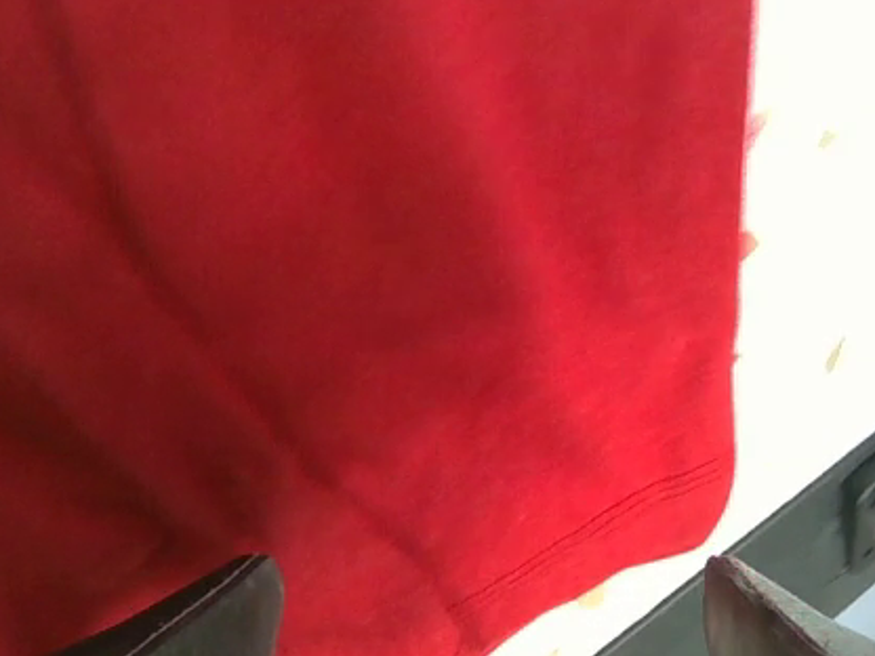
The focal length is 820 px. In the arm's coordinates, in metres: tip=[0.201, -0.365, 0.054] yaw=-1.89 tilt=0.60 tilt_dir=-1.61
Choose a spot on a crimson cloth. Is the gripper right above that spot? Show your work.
Crimson cloth: at (312, 240)
Spot straight below the gripper: (396, 456)
Gap right in the image ≈ -0.011 m
Gap up in the image ≈ 0.051 m
Image right, in the arm's axes = (cos(yaw), sin(yaw)) = (cos(-1.89), sin(-1.89)) = (-0.314, -0.949)
Image up, in the arm's axes = (-sin(yaw), cos(yaw)) = (0.949, -0.314)
Move = gap right × image right + gap up × image up = -0.011 × (-0.314, -0.949) + 0.051 × (0.949, -0.314) = (0.052, -0.006) m
Target = tip + move = (0.201, -0.365) + (0.052, -0.006) = (0.253, -0.371) m
Length of the move = √(0.052² + (-0.006)²) = 0.052 m
Lined up (within 0.02 m)? 0.052 ≥ 0.02, so no
